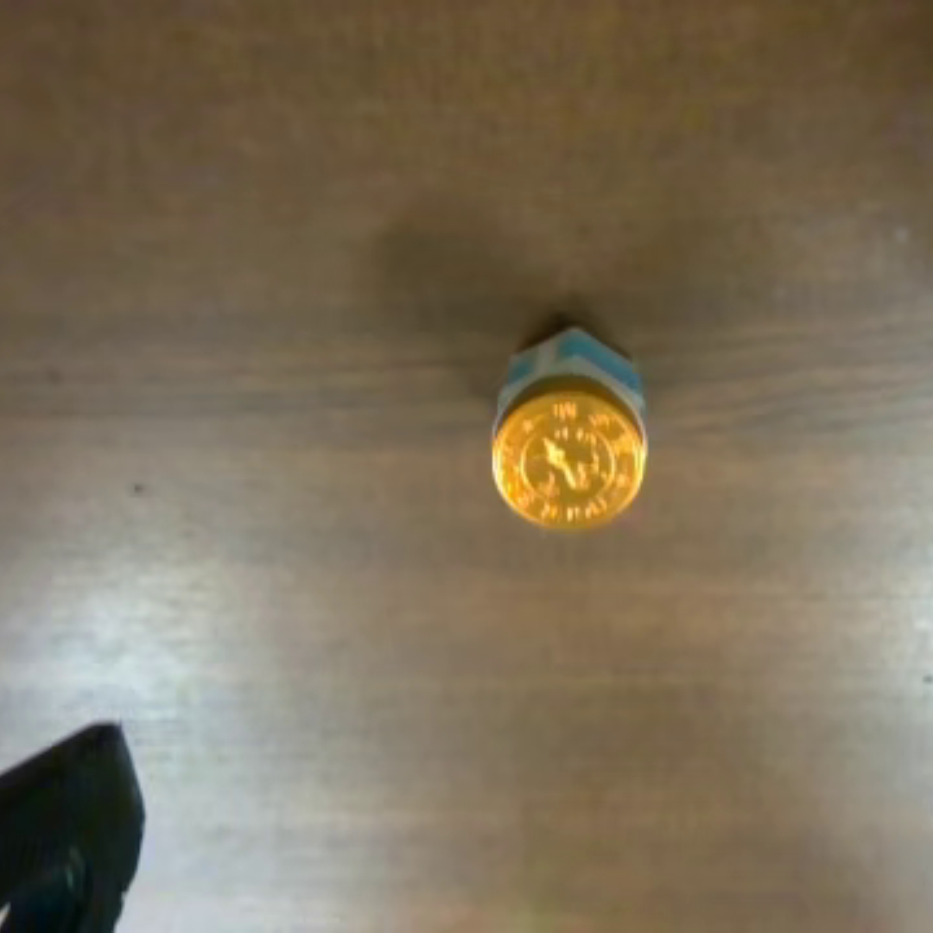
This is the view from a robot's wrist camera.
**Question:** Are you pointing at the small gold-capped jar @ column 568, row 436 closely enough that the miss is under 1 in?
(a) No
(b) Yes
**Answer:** (b) Yes

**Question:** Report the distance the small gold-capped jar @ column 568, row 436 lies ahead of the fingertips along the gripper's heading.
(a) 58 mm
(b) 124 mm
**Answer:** (b) 124 mm

